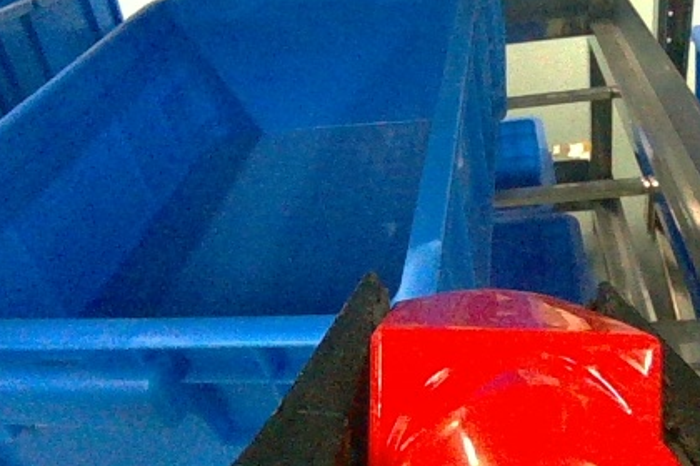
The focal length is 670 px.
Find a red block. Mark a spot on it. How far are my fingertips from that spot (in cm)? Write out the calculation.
Where the fingertips would meet: pixel (484, 298), depth ≈ 10.1 cm
Red block: pixel (525, 413), depth ≈ 6.4 cm
Forward = object depth - fingertip depth = 6.4 - 10.1 = -3.7 cm
Right of the fingertips ≈ 0.1 cm
Down from the fingertips ≈ 0.3 cm
Total distance = √(forward² + right² + down²) = √((-3.7)² + 0.1² + 0.3²) = 3.7 cm
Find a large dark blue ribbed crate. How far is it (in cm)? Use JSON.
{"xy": [199, 233], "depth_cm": 59.6}
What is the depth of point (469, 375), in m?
0.069
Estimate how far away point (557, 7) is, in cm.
104.9
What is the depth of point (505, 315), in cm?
7.4
